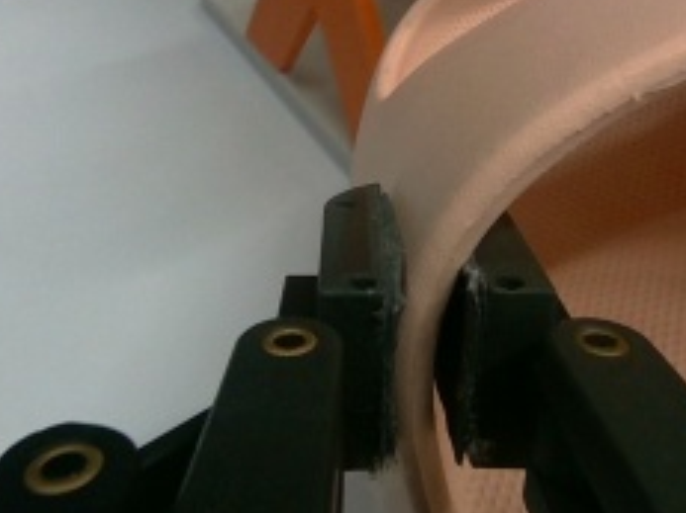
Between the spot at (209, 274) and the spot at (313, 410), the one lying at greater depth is the spot at (209, 274).
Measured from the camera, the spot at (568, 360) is 3 inches away.
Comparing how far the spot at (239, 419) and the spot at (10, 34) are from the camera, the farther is the spot at (10, 34).
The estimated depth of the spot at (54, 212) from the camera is 9 inches.
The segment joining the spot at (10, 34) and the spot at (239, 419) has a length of 13 inches.
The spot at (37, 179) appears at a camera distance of 10 inches.
